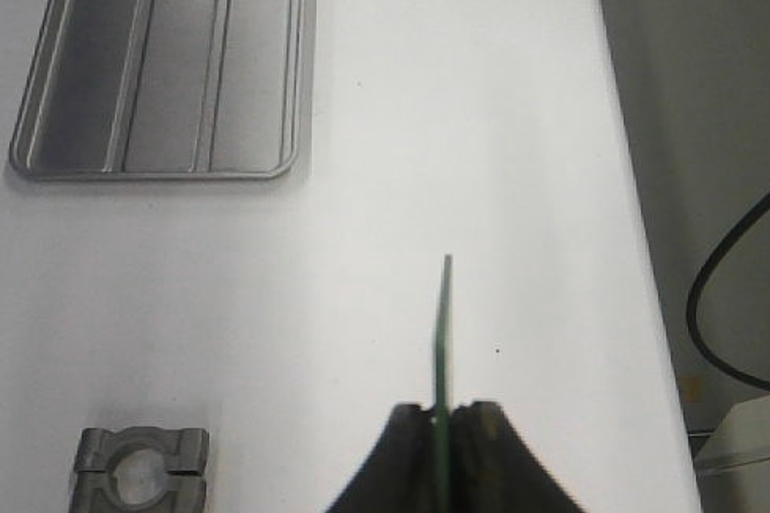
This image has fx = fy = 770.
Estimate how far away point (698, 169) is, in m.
1.27
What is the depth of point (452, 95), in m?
0.43
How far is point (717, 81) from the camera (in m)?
1.35
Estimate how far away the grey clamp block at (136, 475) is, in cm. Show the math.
Real size ≈ 5.1 cm
Endpoints: (75, 473), (201, 478)
Size in the image = √((201 - 75)² + (478 - 473)²) = 126 px
Depth = focal length × real size / size in the image = 770 × 5.1 / 126 = 31.2 cm
